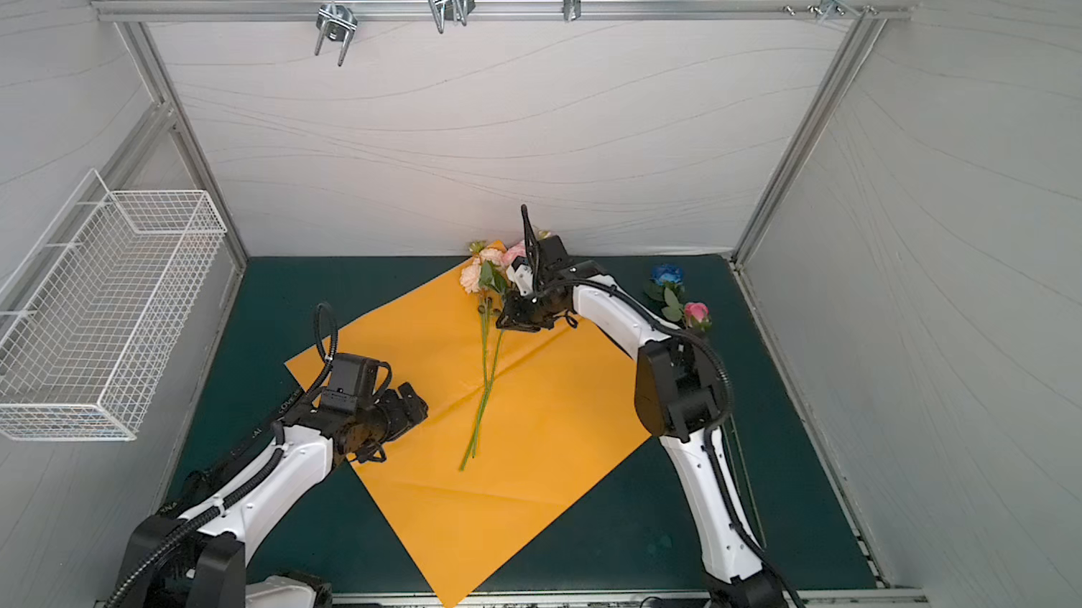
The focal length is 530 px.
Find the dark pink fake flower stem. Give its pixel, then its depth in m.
(697, 314), 1.087 m
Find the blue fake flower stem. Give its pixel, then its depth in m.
(666, 287), 1.147 m
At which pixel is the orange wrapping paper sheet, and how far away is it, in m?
(516, 421), 1.033 m
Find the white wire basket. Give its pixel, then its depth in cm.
(76, 341), 69.6 cm
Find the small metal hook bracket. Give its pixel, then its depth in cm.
(572, 6), 79.8 cm
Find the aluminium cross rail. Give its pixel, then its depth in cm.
(440, 3), 78.4 cm
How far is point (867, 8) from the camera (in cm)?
80.9
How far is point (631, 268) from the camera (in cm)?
123.7
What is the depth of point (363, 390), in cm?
71.1
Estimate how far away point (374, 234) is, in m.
1.212
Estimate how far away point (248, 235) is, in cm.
121.6
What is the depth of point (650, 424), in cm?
67.8
